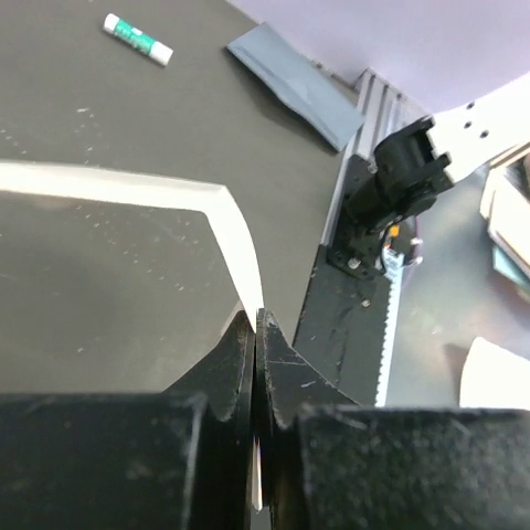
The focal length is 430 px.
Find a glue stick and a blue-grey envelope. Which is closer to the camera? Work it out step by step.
Glue stick: at (139, 40), depth ~ 51.2 cm
Blue-grey envelope: at (296, 78), depth ~ 64.6 cm
Comparison: 51.2 < 64.6
Closer: glue stick
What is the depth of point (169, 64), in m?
0.542
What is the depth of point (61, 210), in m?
0.406
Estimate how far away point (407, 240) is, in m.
0.616
